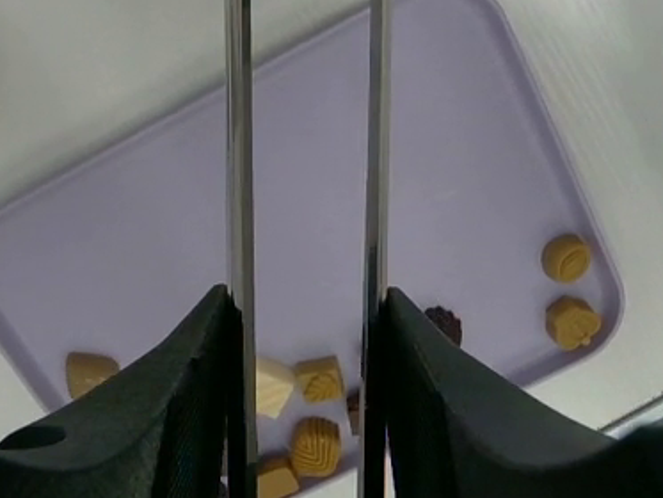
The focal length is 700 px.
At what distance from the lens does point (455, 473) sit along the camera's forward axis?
2.47 inches

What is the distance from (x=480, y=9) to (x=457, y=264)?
13.0 cm

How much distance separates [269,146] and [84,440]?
0.949 ft

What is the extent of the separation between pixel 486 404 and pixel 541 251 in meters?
0.303

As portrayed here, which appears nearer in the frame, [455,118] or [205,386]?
[205,386]

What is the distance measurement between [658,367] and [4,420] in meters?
0.372

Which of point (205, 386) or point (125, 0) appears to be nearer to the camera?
point (205, 386)

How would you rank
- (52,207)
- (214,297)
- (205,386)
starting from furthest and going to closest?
1. (52,207)
2. (214,297)
3. (205,386)

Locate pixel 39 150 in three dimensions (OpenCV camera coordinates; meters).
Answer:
(-0.148, -0.050, 0.348)

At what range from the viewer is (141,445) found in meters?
0.069

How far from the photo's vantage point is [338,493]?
1.371 ft

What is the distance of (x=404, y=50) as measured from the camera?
339mm

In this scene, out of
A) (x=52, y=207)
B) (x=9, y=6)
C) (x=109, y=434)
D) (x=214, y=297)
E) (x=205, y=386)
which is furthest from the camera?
(x=52, y=207)

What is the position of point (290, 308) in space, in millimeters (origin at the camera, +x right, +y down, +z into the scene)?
(-22, 32, 378)

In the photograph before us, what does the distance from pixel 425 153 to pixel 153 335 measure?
0.175 metres

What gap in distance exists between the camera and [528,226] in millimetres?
369

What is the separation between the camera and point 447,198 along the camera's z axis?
1.190 ft

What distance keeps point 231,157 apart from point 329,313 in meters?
0.099

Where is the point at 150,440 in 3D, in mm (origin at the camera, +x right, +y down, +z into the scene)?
(-18, 19, 71)

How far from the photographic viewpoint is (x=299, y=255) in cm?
36.9

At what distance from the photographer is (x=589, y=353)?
38.2 cm

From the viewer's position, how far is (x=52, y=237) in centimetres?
36.0

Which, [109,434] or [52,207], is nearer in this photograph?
[109,434]
